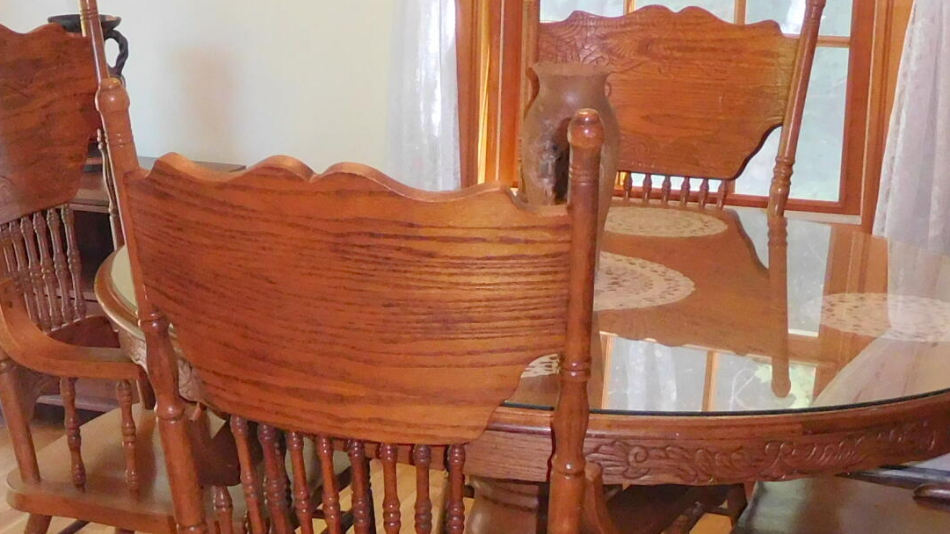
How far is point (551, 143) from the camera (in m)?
2.385
